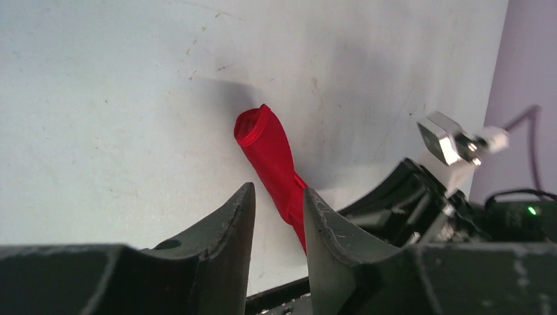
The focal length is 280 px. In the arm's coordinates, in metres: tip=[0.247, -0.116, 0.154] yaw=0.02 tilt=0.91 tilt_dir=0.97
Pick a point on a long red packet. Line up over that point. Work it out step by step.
Long red packet: pixel (260, 134)
Where the gripper would land: (184, 154)
Error right in the image ≈ 0.048 m
Error up in the image ≈ 0.020 m
Image right, in the arm's axes = (cos(yaw), sin(yaw)) = (cos(0.02), sin(0.02)) = (1.000, 0.020)
Image up, in the arm's axes = (-sin(yaw), cos(yaw)) = (-0.020, 1.000)
Move = error right × image right + error up × image up = 0.048 × (1.000, 0.020) + 0.020 × (-0.020, 1.000) = (0.048, 0.021) m
Target = tip + move = (0.247, -0.116) + (0.048, 0.021) = (0.295, -0.095) m
Length of the move = √(0.048² + 0.021²) = 0.052 m
Lined up already (within 0.02 m)? 0.052 ≥ 0.02, so no
